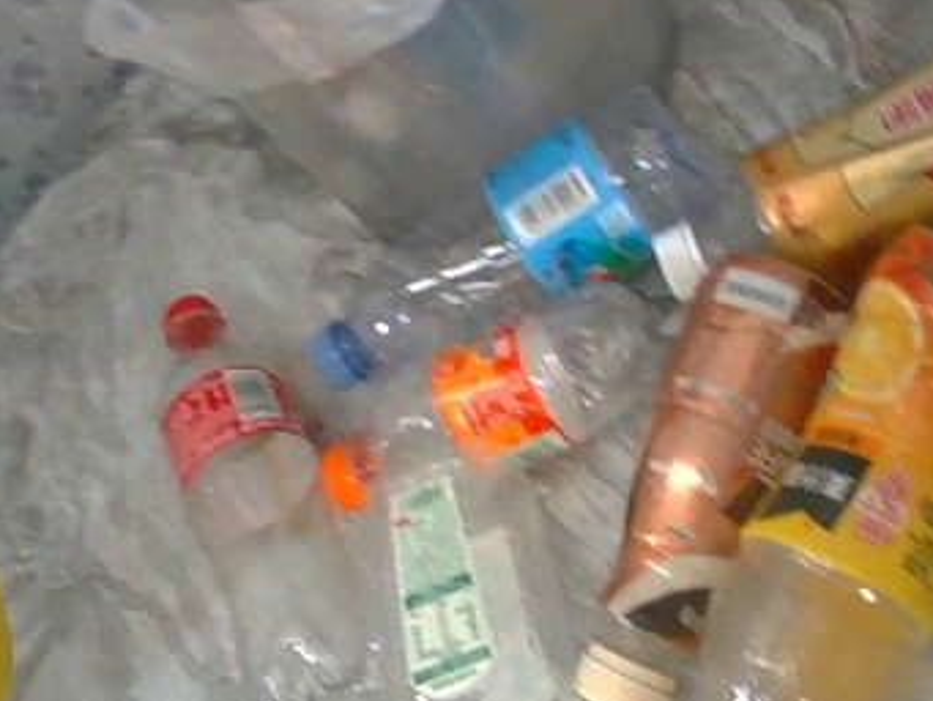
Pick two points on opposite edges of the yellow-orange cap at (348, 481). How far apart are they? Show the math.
Actual span ≈ 2.9 cm
Endpoints: (348, 442), (348, 510)
Span in the image = 510 − 442 = 68 px
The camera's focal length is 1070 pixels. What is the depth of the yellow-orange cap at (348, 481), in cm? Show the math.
Distance from the camera = focal length × actual span / span in the image = 1070 × 2.9 / 68 = 45.6 cm
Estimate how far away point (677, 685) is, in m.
0.362
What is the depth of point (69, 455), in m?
0.594
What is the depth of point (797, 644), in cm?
31.8
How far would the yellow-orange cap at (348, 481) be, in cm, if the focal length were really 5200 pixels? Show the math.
Distance from the camera = focal length × actual span / span in the image = 5200 × 2.9 / 68 = 221.8 cm
